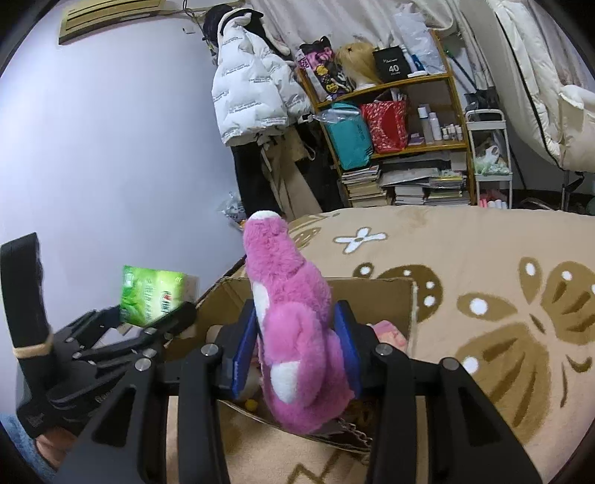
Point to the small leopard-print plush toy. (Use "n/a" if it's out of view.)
n/a
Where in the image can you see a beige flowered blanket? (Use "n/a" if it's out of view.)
(x=465, y=261)
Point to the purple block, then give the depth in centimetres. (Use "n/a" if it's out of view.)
n/a
